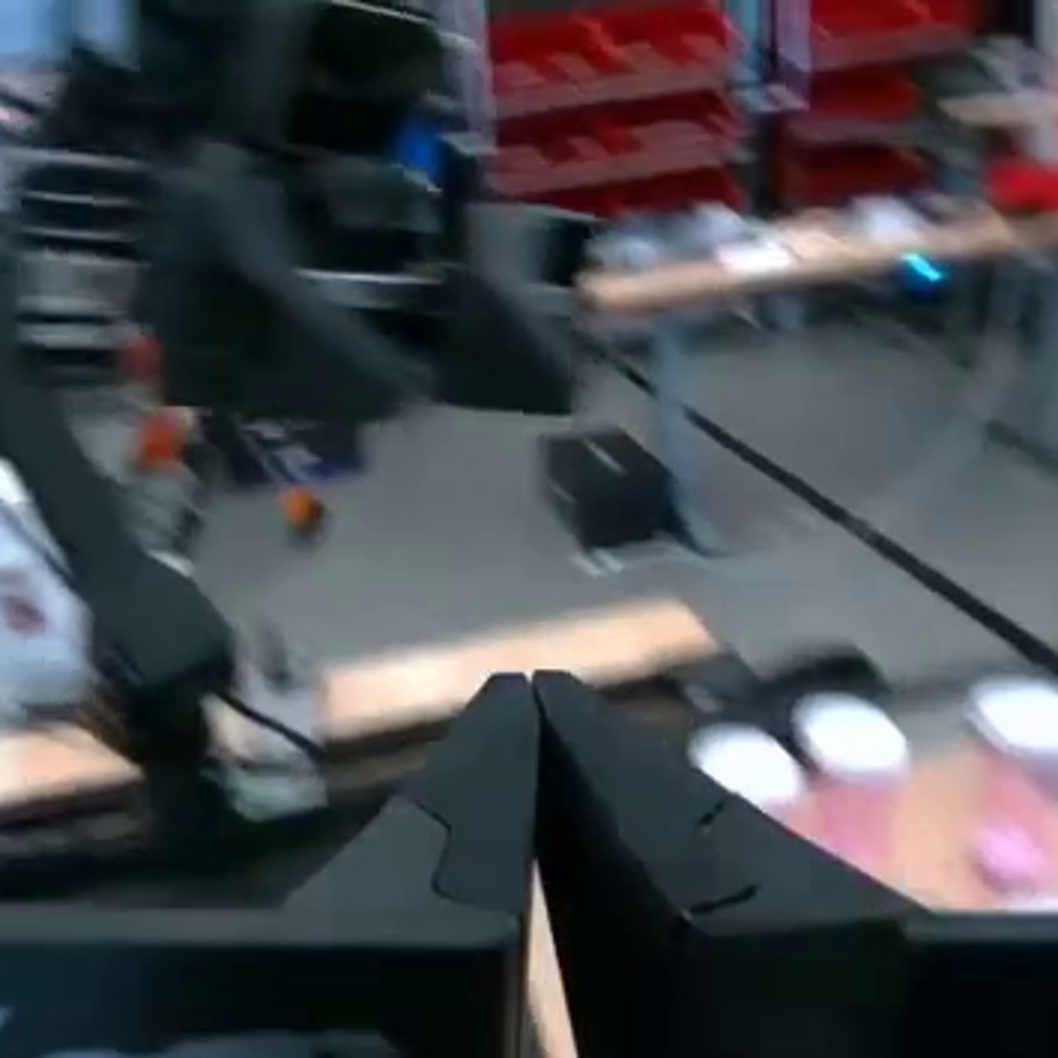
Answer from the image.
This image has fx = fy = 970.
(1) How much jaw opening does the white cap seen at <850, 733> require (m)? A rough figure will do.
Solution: The real-world width of the white cap seen at <850, 733> is close to 0.03 meters.
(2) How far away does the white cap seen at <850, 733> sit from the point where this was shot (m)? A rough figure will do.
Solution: The white cap seen at <850, 733> sits 0.29 meters from the camera.
